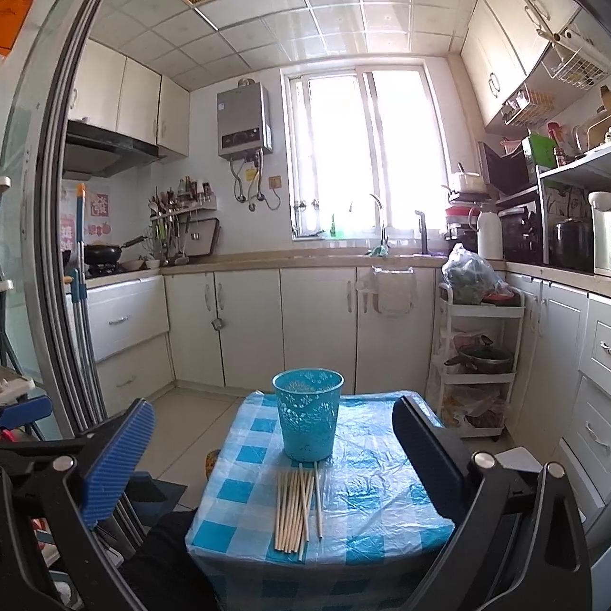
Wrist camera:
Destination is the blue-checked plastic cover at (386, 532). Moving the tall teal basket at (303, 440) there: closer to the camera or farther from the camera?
Closer.

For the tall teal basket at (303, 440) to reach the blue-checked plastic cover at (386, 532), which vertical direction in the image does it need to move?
Down.

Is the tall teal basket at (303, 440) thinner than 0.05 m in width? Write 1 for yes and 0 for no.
0

